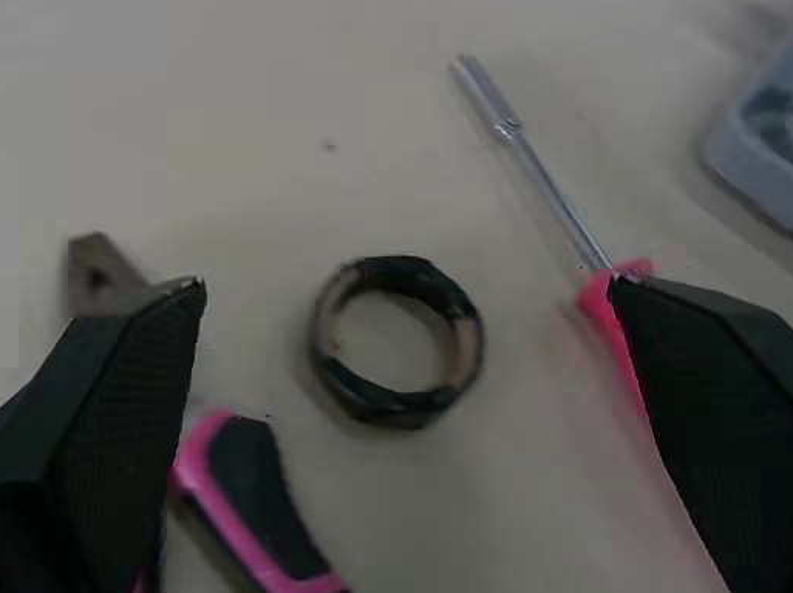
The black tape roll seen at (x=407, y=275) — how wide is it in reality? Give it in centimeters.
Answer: 4 centimeters.
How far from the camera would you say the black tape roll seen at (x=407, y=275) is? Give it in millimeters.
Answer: 155 millimeters.
